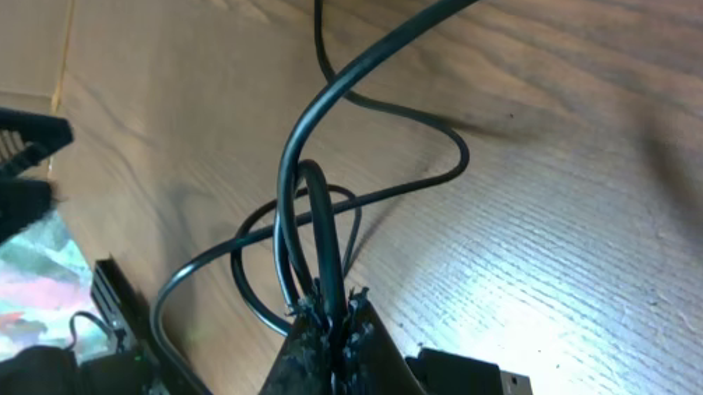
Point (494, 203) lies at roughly 10.3 inches from the camera.
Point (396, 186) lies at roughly 12.0 inches from the camera.
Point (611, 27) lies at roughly 8.6 inches from the camera.
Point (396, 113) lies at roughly 12.0 inches from the camera.
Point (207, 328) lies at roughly 18.5 inches from the camera.
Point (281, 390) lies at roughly 2.6 inches from the camera.
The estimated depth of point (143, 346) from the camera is 20.1 inches.
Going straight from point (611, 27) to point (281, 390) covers 9.1 inches.
